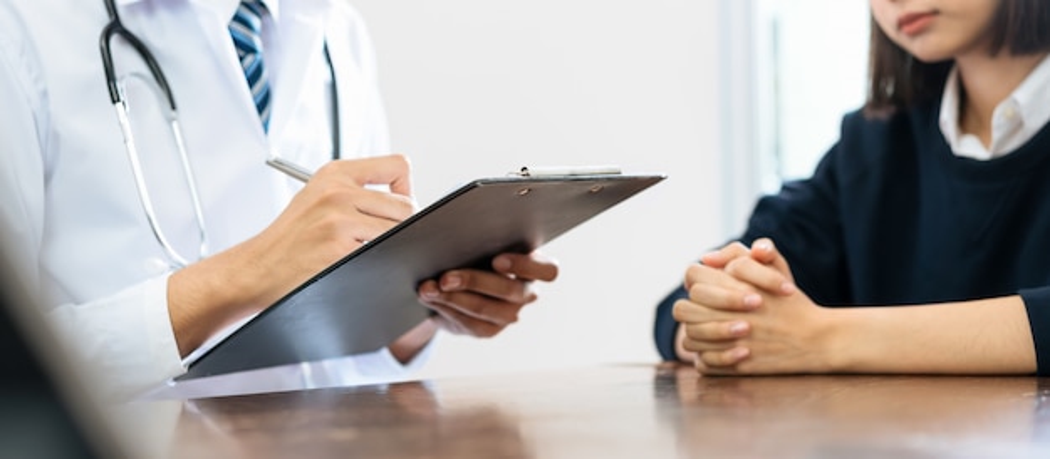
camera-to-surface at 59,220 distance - 1.36 meters
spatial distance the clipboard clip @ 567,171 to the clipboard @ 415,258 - 0.13 meters
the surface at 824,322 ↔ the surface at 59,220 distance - 0.59 meters
